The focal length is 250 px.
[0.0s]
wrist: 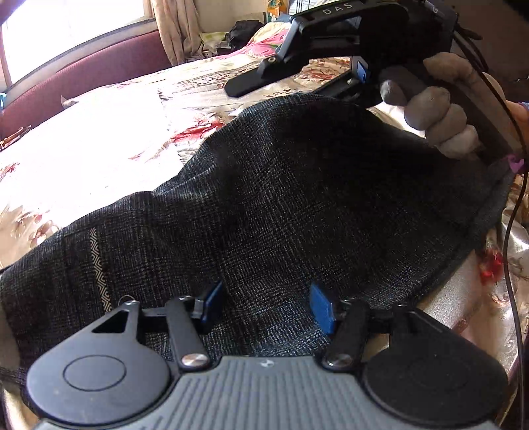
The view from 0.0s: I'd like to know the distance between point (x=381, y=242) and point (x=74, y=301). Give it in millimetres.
229
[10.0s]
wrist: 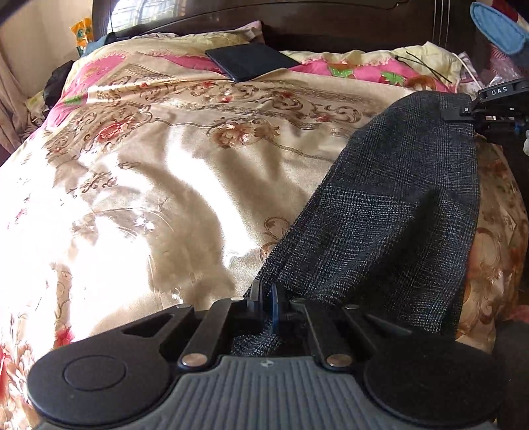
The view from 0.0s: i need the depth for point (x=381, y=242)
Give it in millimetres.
170
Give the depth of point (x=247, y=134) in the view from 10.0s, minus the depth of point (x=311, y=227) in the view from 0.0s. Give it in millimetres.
124
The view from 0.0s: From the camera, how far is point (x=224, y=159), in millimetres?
189
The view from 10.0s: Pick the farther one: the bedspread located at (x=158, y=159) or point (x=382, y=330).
bedspread located at (x=158, y=159)
